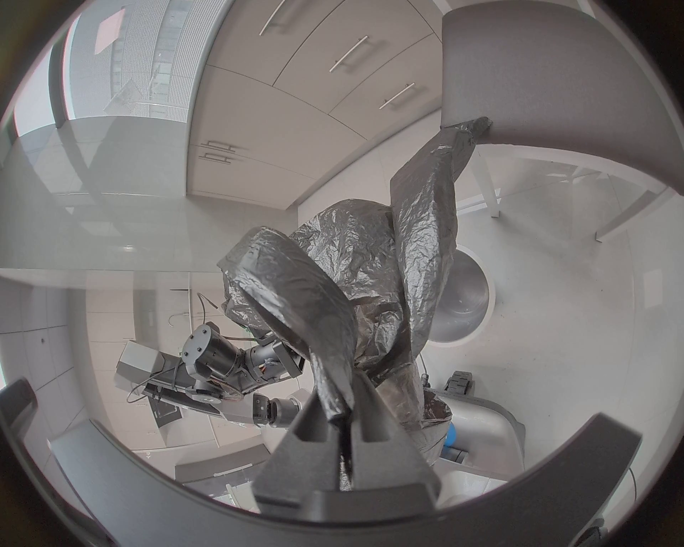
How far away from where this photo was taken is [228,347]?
21.4 cm

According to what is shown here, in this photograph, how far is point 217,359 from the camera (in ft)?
0.643

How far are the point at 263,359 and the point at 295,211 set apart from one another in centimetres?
128.3

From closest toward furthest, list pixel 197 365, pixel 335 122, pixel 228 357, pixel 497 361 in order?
pixel 197 365, pixel 228 357, pixel 497 361, pixel 335 122

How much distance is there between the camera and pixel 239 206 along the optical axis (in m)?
1.049

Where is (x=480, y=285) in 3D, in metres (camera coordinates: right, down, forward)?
(0.434, 0.032, 0.494)

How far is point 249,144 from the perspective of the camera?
628 mm

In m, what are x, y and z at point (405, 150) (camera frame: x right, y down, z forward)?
(0.275, -0.535, 0.679)

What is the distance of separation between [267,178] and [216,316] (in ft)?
6.418

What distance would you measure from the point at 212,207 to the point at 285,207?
1.598 feet

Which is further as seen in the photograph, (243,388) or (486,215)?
(486,215)

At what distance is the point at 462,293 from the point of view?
536 mm

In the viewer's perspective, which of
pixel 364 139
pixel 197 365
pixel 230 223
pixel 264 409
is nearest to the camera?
pixel 197 365

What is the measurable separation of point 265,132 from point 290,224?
75.0 cm

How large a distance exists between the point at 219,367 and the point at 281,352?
0.300ft

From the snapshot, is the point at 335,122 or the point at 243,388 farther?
the point at 335,122

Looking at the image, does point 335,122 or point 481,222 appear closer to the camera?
point 481,222

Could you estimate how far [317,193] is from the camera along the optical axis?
1159 millimetres

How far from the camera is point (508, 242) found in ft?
1.409

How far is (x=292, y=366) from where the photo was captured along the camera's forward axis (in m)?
0.211

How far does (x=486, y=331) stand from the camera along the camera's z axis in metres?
0.479

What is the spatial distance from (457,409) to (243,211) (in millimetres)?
1377

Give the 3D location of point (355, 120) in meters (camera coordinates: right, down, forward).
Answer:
(0.053, -0.592, 0.579)
